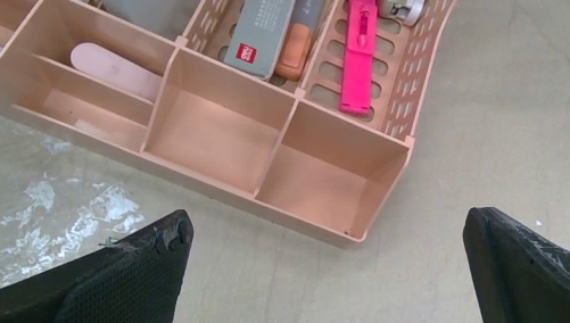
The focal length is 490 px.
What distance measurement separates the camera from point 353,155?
0.363 metres

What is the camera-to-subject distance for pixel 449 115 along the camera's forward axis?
1.418ft

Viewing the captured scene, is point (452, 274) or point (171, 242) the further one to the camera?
point (452, 274)

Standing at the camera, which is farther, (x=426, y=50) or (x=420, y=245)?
(x=420, y=245)

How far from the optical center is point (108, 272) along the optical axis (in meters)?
0.108

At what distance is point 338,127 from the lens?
1.086ft

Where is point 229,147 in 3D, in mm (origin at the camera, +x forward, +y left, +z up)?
(363, 38, 11)

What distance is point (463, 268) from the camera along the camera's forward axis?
0.394m

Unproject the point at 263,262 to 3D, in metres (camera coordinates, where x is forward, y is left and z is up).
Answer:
(0.371, 0.014, -0.074)

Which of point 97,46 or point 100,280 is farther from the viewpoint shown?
point 97,46

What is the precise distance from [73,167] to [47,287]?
0.290 metres

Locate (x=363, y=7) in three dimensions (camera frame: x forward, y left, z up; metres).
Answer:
(0.419, -0.069, 0.136)

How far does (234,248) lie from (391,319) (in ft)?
0.432

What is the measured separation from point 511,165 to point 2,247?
400mm

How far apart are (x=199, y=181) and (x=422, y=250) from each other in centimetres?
18.7

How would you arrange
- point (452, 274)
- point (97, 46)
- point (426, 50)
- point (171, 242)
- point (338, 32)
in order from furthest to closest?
point (338, 32), point (452, 274), point (426, 50), point (97, 46), point (171, 242)

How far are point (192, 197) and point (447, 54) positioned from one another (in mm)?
268

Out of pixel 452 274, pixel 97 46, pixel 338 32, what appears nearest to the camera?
pixel 97 46

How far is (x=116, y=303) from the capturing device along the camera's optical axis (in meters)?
0.112

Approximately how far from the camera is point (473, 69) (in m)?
0.451

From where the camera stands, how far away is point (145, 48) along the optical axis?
32.6 cm

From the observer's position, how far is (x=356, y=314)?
1.220 ft

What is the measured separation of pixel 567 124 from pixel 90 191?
0.429 meters
